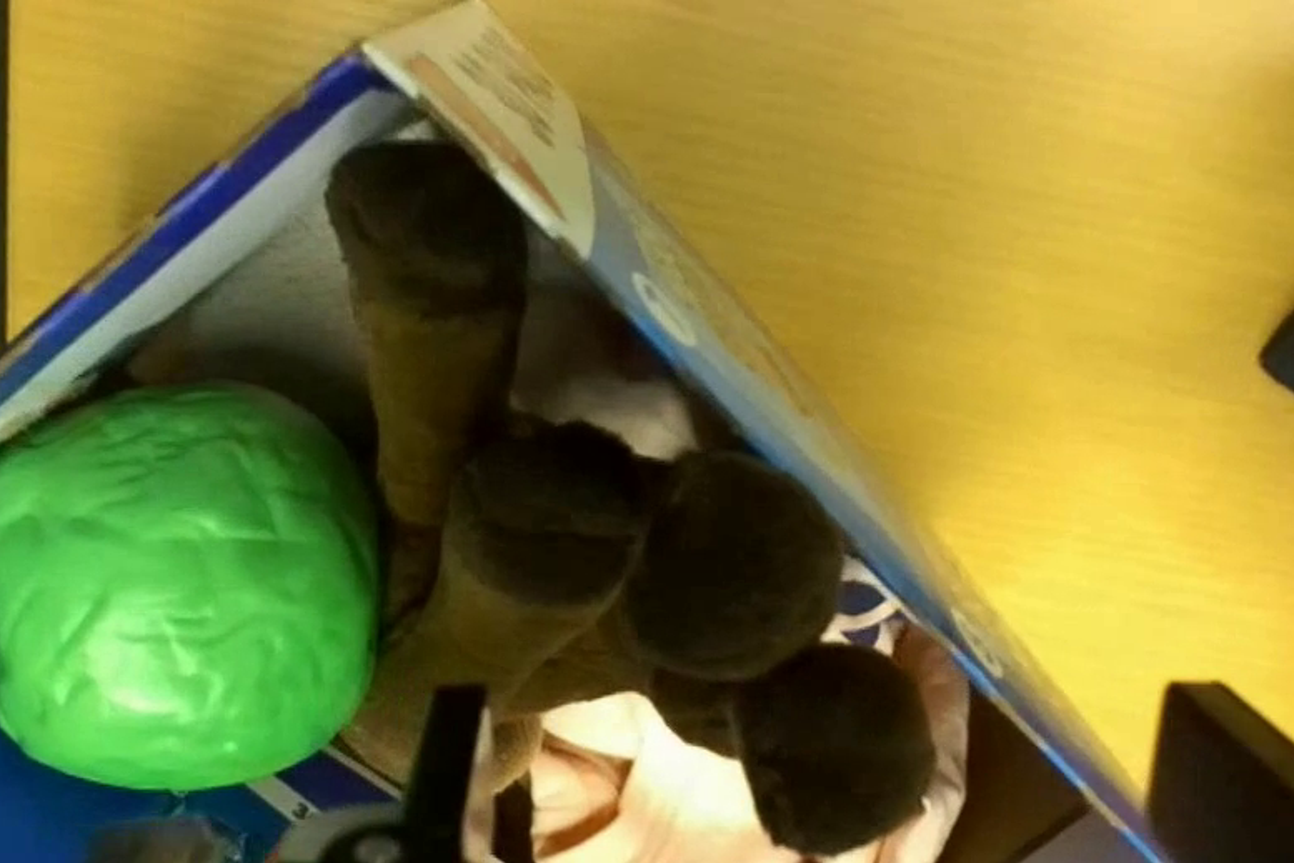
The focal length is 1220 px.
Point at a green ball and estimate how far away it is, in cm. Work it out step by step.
Pixel: (170, 513)
Edges: (160, 389), (183, 789)
Size in pixels = sqrt((183 - 160)^2 + (789 - 389)^2) = 401 px
Physical size ≈ 7.1 cm
Distance from the camera = focal length * physical size / size in pixels = 1220 * 7.1 / 401 = 21.6 cm
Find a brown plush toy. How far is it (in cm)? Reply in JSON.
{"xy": [607, 572], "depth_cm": 18.4}
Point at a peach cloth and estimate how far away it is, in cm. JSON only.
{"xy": [658, 852], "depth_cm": 32.0}
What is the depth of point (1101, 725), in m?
0.468
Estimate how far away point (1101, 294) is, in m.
0.398
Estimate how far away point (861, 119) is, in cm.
37.3
